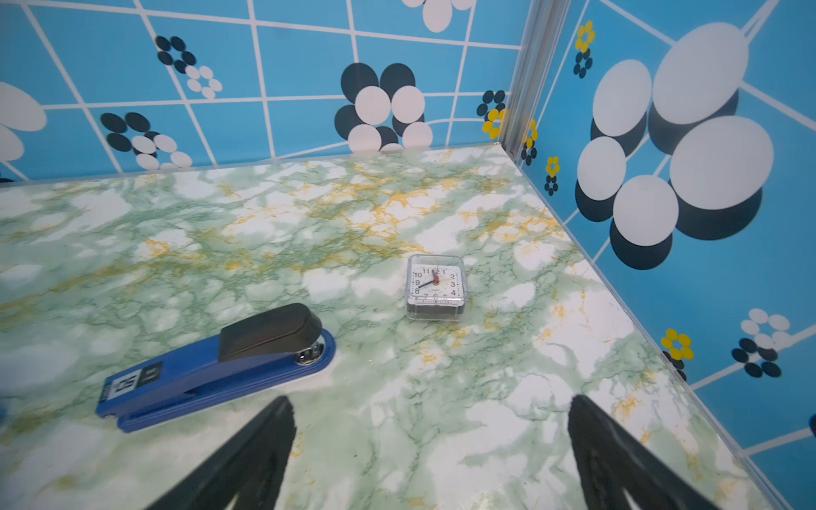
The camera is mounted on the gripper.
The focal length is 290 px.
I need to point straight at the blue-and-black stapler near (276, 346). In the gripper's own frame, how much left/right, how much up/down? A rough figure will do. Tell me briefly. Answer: Move 10 cm left and 7 cm down.
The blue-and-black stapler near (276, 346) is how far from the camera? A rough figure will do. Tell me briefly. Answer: Around 21 cm.
